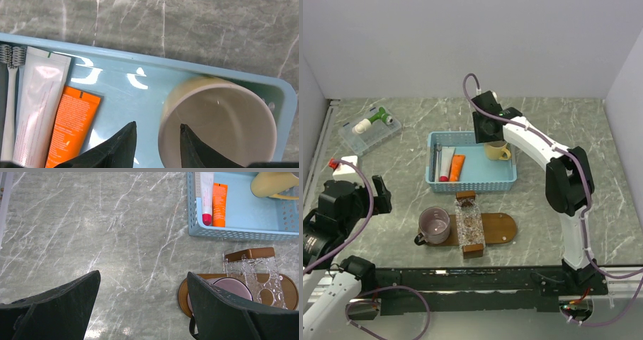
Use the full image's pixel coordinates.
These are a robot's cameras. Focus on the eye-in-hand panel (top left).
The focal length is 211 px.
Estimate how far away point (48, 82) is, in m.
0.225
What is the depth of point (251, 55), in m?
0.231
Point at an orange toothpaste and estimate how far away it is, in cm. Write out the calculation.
Position in the image: (74, 126)
Opposite edges: (54, 126), (85, 137)
Size in the image = √((85 - 54)² + (137 - 126)²) = 33 px
Real size ≈ 3.6 cm
Depth = focal length · real size / size in the image = 211 · 3.6 / 33 = 23.0 cm
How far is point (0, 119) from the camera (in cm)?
23.4
